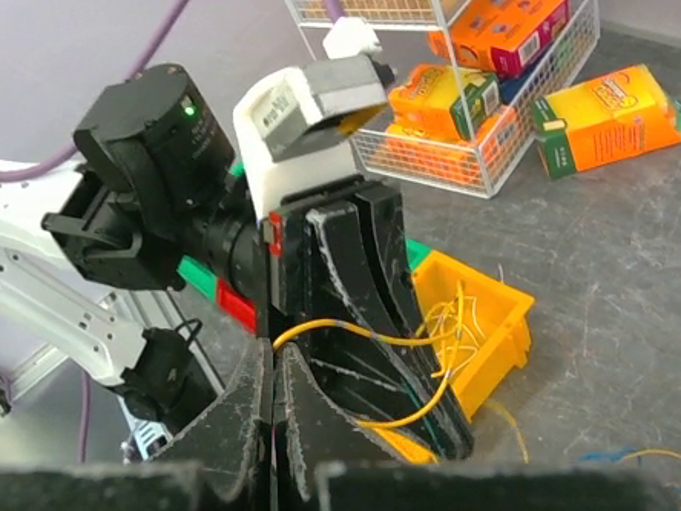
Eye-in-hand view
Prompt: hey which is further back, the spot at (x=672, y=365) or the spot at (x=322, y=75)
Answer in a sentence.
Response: Of the pair the spot at (x=672, y=365) and the spot at (x=322, y=75), the one farther out is the spot at (x=672, y=365).

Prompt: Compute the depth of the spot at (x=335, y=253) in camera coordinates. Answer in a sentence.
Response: The camera's distance to the spot at (x=335, y=253) comes out to 25.3 cm.

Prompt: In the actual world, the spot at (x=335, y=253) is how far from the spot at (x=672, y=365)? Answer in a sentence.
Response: Measured point to point, the spot at (x=335, y=253) and the spot at (x=672, y=365) are 43.0 cm apart.

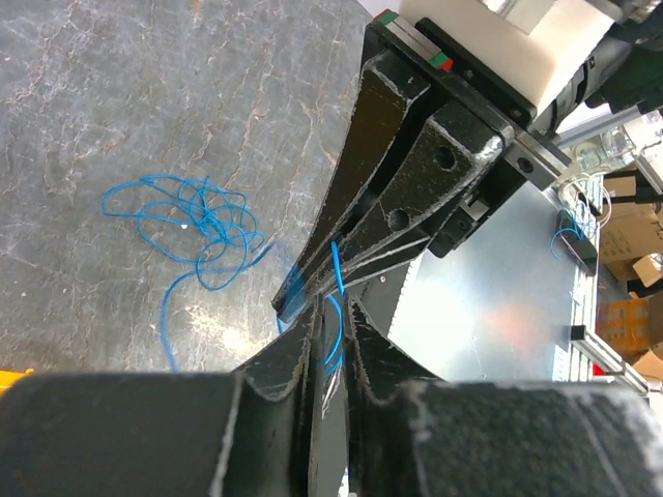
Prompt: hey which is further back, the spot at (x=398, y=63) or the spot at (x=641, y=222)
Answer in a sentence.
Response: Of the pair the spot at (x=398, y=63) and the spot at (x=641, y=222), the one farther out is the spot at (x=641, y=222).

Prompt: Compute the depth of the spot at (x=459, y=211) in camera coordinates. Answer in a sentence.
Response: The camera's distance to the spot at (x=459, y=211) comes out to 17.0 cm.

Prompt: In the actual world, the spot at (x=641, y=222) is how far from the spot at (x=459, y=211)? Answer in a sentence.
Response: Measured point to point, the spot at (x=641, y=222) and the spot at (x=459, y=211) are 278.6 cm apart.

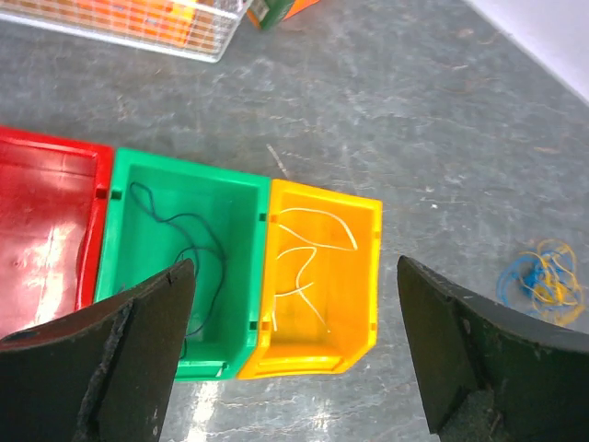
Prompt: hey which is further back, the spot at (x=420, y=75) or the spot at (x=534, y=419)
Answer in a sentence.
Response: Of the pair the spot at (x=420, y=75) and the spot at (x=534, y=419), the one farther out is the spot at (x=420, y=75).

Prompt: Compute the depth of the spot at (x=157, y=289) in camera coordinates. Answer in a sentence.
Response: The camera's distance to the spot at (x=157, y=289) comes out to 11.1 cm.

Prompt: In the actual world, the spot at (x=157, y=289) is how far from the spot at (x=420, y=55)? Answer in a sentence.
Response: Measured point to point, the spot at (x=157, y=289) and the spot at (x=420, y=55) are 52.8 cm apart.

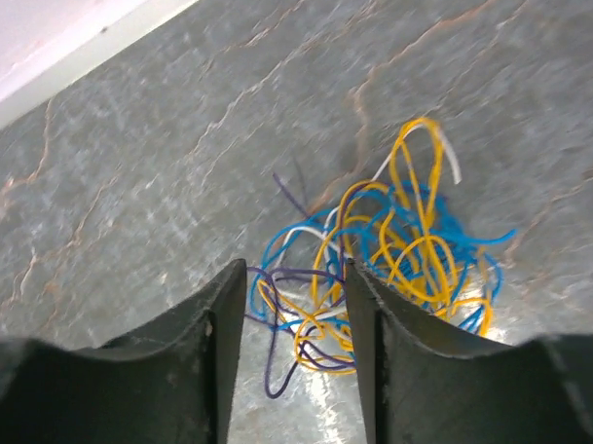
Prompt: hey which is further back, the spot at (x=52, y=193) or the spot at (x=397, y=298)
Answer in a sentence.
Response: Of the pair the spot at (x=52, y=193) and the spot at (x=397, y=298), the one farther out is the spot at (x=52, y=193).

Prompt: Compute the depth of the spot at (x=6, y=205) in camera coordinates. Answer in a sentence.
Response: The camera's distance to the spot at (x=6, y=205) comes out to 30.9 cm.

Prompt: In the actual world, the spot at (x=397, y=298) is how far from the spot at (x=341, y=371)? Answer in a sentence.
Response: Measured point to point, the spot at (x=397, y=298) and the spot at (x=341, y=371) are 14.0 cm apart.

